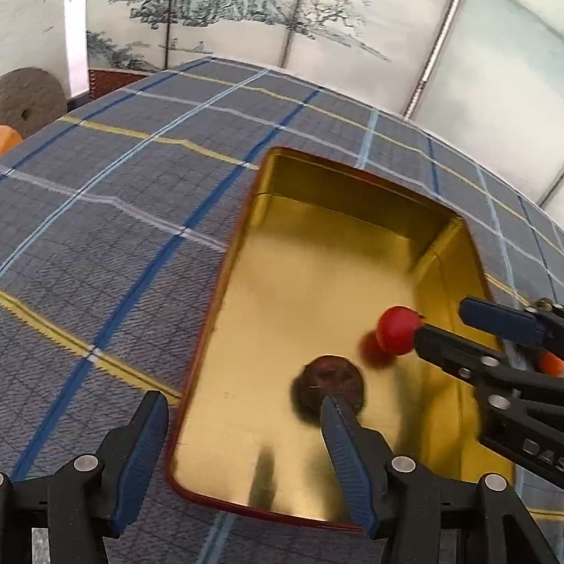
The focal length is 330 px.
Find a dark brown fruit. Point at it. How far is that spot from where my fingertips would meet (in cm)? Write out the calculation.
Where the fingertips would meet: at (242, 398), depth: about 13.1 cm
Dark brown fruit: at (327, 376), depth: about 16.6 cm
Forward = object depth - fingertip depth = 16.6 - 13.1 = 3.5 cm
Right of the fingertips: about 4.4 cm
Down from the fingertips: about -0.1 cm
Distance = sqrt(forward^2 + right^2 + down^2) = sqrt(3.5^2 + 4.4^2 + (-0.1)^2) = 5.6 cm
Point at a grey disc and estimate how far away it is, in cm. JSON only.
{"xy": [25, 99], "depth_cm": 97.8}
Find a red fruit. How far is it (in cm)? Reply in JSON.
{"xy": [399, 322], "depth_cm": 18.9}
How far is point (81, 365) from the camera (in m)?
0.170
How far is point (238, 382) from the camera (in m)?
0.179
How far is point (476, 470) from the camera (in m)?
0.150
